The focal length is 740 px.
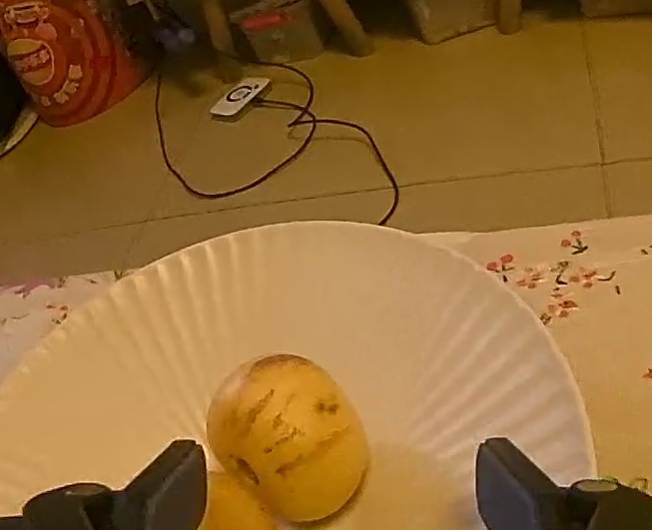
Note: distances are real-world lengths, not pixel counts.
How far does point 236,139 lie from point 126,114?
0.296 m

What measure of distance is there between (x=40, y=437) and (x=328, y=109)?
0.817 metres

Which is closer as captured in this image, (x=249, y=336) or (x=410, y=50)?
(x=249, y=336)

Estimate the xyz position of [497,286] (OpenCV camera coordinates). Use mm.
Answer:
(51, 6, 217)

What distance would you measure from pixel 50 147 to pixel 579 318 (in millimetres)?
1183

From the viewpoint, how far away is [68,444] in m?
0.250

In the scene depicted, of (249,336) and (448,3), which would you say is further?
(448,3)

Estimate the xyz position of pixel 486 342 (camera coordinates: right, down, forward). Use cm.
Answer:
(4.7, 2.3, 21.2)

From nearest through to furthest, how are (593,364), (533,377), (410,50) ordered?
(533,377) → (593,364) → (410,50)

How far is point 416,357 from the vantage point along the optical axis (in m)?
0.228

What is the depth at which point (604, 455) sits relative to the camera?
0.671 ft

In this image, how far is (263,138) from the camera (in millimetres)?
1010

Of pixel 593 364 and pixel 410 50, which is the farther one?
pixel 410 50

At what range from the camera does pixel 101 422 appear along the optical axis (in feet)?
0.837

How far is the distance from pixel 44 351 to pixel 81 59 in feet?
3.476

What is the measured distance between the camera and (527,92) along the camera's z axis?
2.941 ft

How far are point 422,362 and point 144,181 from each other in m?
0.882

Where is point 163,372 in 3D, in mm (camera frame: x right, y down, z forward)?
(-59, 39, 264)

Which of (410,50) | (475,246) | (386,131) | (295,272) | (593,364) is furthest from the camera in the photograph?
(410,50)

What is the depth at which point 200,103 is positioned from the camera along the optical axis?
114.8cm

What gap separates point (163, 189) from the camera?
1.011m

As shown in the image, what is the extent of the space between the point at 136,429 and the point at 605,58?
2.757ft

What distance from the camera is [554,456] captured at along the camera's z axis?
17.8cm
